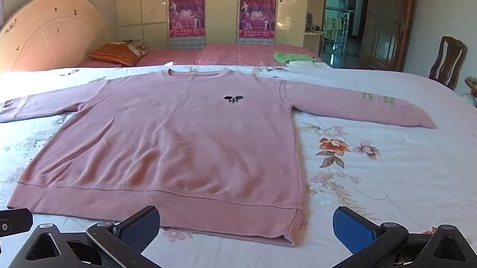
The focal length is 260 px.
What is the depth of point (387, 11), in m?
2.644
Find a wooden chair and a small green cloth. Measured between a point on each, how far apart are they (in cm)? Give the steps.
Wooden chair: pixel (448, 60), depth ≈ 190.2 cm
Small green cloth: pixel (293, 55), depth ≈ 183.0 cm
Offset across the image ≈ 160.3 cm
Depth offset = 190.2 − 183.0 = 7.2 cm
Total distance = √(offset across the image² + depth offset²) = √(160.3² + 7.2²) = 160.5 cm
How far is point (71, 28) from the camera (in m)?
1.477
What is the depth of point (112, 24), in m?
2.239
